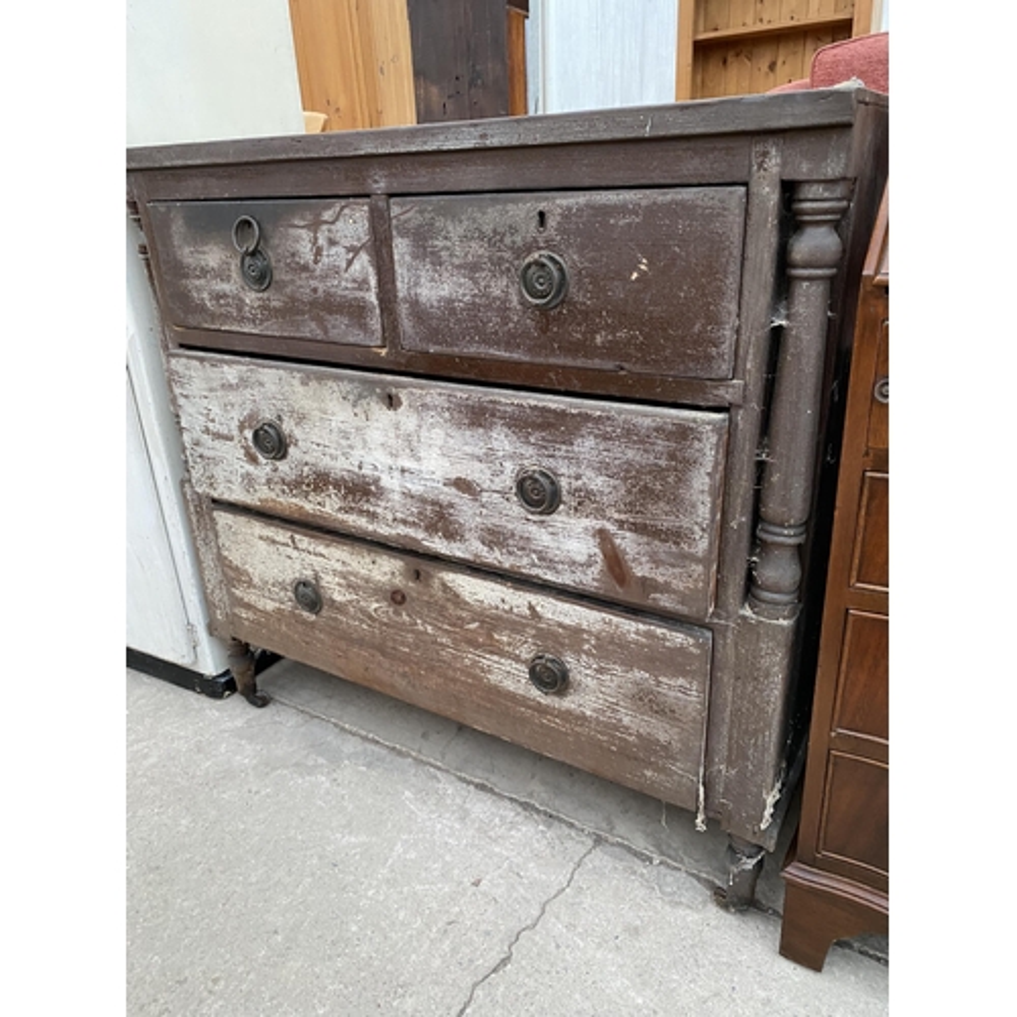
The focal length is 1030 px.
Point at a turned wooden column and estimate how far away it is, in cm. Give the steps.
Location: (798, 401)
Endpoints: (769, 617), (822, 186)
Apparent size = √((822 - 769)² + (617 - 186)²) = 434 px
Physical size ≈ 58.0 cm
Distance = focal length · physical size / apparent size = 1030 · 58.0 / 434 = 137.6 cm
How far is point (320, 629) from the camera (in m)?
2.019
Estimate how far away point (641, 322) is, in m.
1.421
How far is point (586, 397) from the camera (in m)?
1.523
